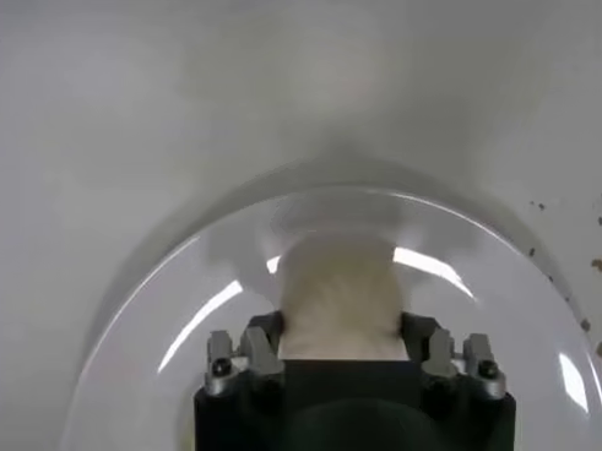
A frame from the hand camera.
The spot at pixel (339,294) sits 22.9 cm from the camera.
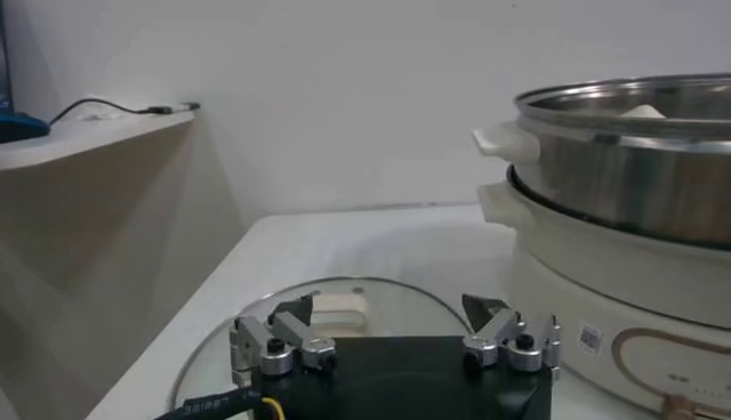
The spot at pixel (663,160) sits 21.5 cm from the camera.
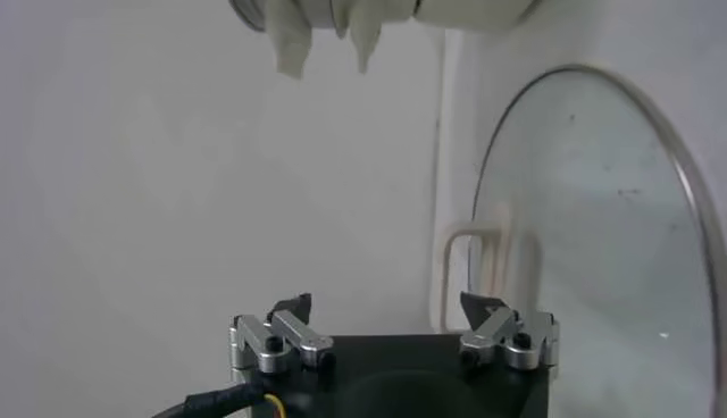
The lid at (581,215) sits 21.7 cm from the camera.
